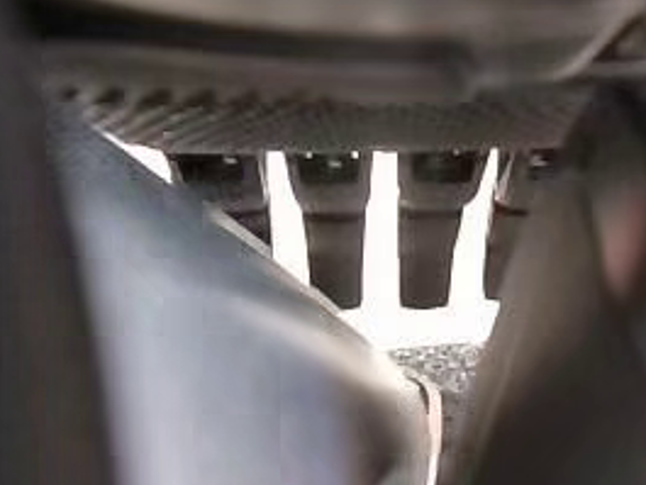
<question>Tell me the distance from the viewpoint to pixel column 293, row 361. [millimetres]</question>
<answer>77 millimeters.</answer>
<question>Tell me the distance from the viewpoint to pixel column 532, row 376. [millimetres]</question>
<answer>66 millimeters.</answer>
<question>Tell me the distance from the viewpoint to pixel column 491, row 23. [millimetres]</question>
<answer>59 millimeters.</answer>
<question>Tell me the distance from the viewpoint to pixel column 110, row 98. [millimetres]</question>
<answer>78 millimeters.</answer>
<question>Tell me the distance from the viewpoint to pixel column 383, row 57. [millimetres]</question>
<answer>63 millimeters.</answer>
